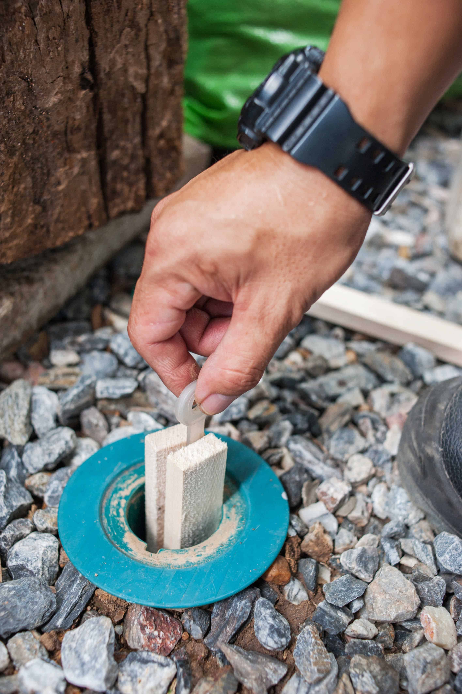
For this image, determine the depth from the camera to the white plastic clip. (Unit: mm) 442 millimetres
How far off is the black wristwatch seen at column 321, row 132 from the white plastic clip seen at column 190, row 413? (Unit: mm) 174 millimetres
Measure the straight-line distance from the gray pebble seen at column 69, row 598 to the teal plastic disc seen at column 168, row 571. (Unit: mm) 61 millimetres
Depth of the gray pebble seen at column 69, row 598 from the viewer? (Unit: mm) 447 millimetres
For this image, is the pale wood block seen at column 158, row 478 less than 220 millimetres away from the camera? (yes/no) No
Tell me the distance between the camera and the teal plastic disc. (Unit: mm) 444 millimetres
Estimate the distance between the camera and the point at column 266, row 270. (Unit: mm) 388 millimetres
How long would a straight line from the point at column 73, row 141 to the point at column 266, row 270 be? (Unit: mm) 235 millimetres
